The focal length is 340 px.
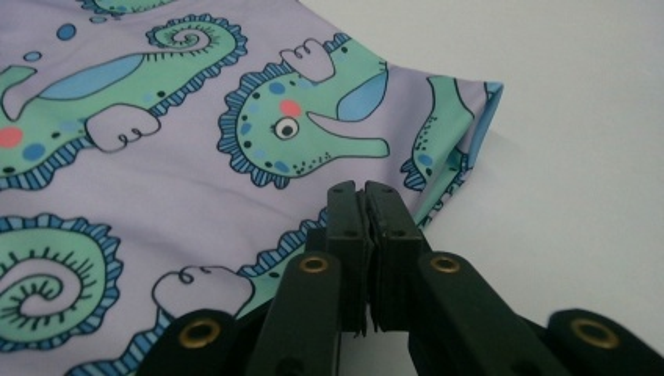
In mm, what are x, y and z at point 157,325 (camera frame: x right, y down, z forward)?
(-42, 33, 82)

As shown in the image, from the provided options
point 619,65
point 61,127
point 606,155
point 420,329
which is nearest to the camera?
point 420,329

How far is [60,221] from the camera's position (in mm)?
101

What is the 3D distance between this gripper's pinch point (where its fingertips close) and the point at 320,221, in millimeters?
20

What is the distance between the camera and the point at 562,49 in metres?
0.187

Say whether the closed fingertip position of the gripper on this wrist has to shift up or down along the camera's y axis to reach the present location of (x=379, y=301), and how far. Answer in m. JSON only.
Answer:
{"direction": "down", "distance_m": 0.019}

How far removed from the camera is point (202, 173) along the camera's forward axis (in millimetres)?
116

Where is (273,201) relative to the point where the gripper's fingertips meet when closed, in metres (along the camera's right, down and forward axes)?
(-0.029, -0.002, 0.005)

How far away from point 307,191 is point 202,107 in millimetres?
55

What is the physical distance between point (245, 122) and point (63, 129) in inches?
2.43

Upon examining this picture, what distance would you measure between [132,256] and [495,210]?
126 mm

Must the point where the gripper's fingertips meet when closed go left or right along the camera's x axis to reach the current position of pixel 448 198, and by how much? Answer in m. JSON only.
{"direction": "right", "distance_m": 0.036}

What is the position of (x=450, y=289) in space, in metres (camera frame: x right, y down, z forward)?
(0.022, 0.018, 0.062)

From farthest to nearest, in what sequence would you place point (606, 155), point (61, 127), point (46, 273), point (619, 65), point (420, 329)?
1. point (619, 65)
2. point (606, 155)
3. point (61, 127)
4. point (46, 273)
5. point (420, 329)

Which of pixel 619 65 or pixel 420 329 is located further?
pixel 619 65

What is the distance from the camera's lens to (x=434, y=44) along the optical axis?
17.9 centimetres

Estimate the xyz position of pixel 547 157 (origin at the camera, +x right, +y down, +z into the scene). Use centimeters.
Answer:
(9.3, -1.3, 14.6)

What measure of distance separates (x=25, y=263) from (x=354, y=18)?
175 millimetres

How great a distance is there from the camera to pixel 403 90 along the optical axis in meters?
0.145

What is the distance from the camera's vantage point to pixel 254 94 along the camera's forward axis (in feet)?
0.445

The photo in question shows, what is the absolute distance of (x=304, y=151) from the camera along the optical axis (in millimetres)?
127

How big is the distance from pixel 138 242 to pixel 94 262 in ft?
0.040

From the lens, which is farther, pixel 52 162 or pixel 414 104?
pixel 414 104

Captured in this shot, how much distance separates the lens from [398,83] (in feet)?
0.483

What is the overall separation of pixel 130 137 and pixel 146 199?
27 mm

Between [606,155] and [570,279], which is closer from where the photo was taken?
[570,279]

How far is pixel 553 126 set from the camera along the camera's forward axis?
0.514 ft
